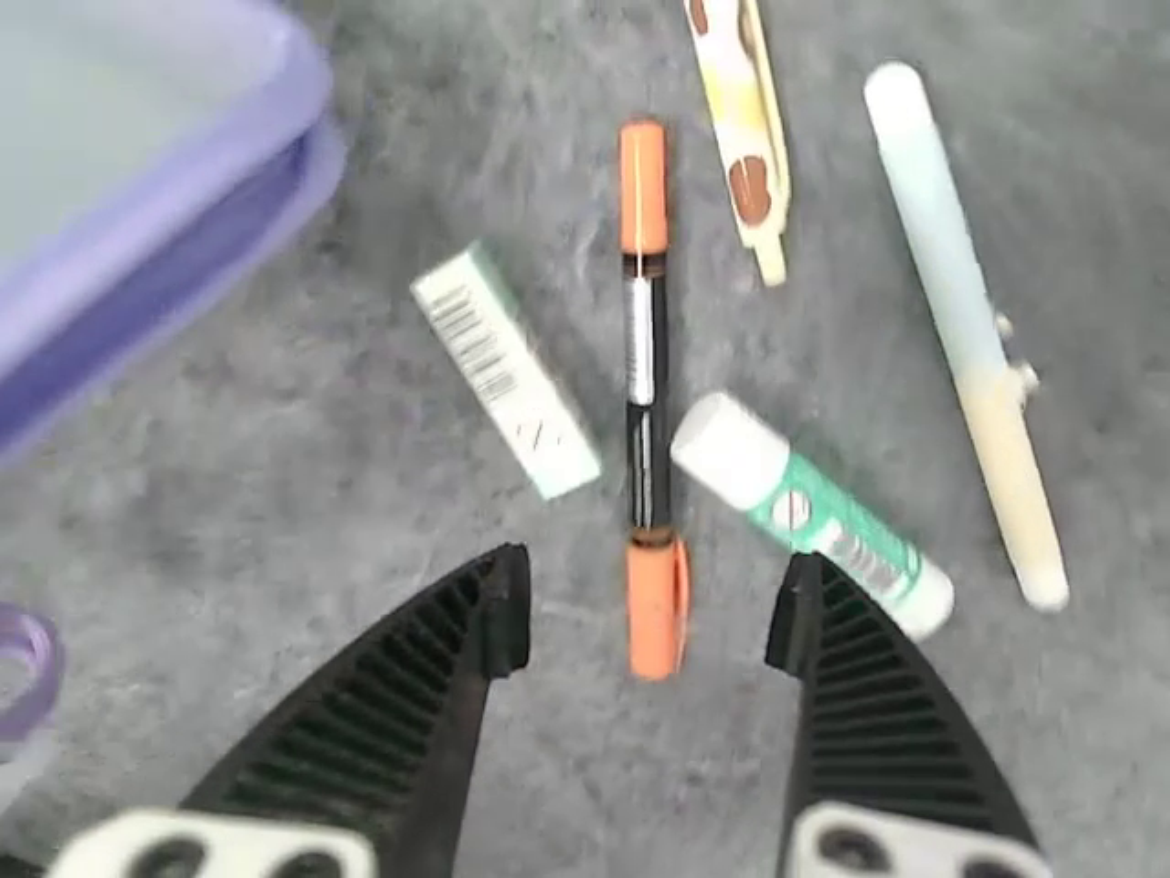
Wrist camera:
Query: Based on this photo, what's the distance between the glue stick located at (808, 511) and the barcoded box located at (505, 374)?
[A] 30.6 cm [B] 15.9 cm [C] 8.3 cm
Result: [C] 8.3 cm
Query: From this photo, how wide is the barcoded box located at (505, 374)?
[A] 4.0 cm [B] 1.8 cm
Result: [B] 1.8 cm
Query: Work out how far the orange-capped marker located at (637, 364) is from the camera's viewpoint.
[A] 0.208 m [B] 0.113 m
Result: [A] 0.208 m
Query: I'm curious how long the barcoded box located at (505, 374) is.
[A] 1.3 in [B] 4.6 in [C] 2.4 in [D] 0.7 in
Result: [C] 2.4 in
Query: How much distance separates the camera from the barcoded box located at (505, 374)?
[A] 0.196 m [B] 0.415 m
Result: [A] 0.196 m
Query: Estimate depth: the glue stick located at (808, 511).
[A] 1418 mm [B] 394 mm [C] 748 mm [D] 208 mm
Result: [D] 208 mm
